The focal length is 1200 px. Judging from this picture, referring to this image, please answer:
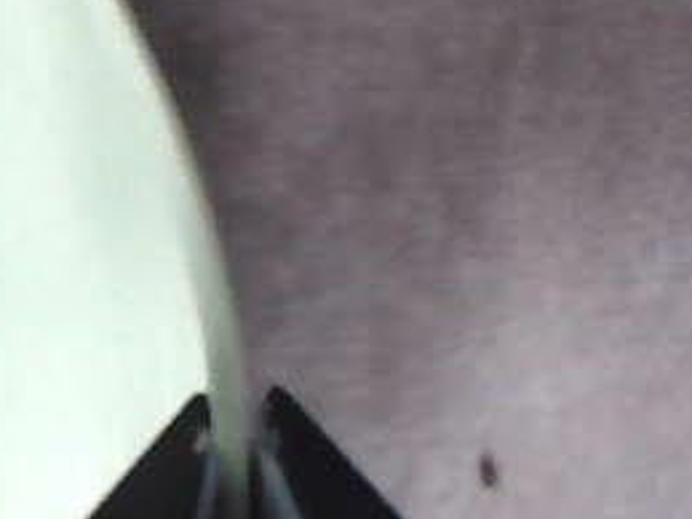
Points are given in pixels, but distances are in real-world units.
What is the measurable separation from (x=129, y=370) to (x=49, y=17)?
0.049m

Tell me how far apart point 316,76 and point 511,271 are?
0.136 ft

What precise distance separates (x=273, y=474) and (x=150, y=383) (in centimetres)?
5.4

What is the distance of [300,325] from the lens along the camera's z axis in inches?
7.52

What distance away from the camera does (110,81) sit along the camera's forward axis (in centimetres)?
15.6

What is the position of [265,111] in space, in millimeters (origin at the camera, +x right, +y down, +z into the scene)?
(-12, -23, 186)

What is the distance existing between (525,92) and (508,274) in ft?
0.088

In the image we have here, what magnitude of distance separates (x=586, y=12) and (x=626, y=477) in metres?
0.068

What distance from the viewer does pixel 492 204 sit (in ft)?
0.590

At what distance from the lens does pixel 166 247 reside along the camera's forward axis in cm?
15.7

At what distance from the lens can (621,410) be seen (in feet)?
0.593

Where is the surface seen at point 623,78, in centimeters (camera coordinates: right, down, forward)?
(3.9, -2.6, 17.3)

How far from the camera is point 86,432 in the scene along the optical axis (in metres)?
0.165

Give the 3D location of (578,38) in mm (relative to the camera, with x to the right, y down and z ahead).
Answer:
(33, -31, 173)

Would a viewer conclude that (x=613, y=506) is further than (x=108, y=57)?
Yes

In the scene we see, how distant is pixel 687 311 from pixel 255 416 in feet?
0.254

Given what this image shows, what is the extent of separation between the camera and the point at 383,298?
0.613 ft

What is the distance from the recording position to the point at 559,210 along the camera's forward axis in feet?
0.583

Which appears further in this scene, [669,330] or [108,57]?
[669,330]

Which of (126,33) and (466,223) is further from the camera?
(466,223)

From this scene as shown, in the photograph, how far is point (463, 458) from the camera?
0.618ft
